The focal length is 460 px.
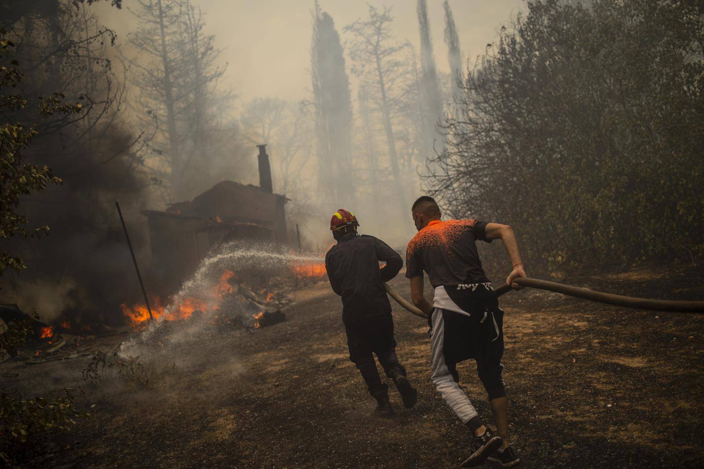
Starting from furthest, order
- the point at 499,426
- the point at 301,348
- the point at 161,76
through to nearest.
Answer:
the point at 161,76 > the point at 301,348 > the point at 499,426

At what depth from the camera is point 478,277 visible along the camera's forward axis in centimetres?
342

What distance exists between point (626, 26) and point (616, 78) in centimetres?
157

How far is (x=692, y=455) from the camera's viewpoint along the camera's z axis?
3.02 meters

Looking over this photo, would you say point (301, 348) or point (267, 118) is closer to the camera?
point (301, 348)

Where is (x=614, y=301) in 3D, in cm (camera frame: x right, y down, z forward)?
(166, 42, 292)

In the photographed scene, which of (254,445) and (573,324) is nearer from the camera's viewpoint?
(254,445)

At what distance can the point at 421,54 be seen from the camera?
5331cm

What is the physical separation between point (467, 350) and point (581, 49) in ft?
37.3

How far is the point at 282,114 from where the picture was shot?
5516cm

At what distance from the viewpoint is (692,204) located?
30.7ft

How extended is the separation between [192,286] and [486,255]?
36.4 feet

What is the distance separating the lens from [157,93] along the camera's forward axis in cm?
3484

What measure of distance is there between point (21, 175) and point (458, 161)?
12.0m

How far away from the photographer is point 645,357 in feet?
16.9

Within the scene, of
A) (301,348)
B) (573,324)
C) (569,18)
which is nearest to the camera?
(573,324)

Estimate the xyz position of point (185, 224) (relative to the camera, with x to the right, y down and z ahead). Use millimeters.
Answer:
(-6777, -422, 18906)

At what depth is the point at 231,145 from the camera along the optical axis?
1535 inches

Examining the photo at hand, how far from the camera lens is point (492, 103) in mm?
13211

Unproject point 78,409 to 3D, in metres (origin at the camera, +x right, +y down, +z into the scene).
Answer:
(-3.97, 2.54, 6.74)

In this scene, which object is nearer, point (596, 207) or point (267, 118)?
point (596, 207)

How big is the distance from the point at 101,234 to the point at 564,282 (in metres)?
15.5

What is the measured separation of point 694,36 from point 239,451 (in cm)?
1274
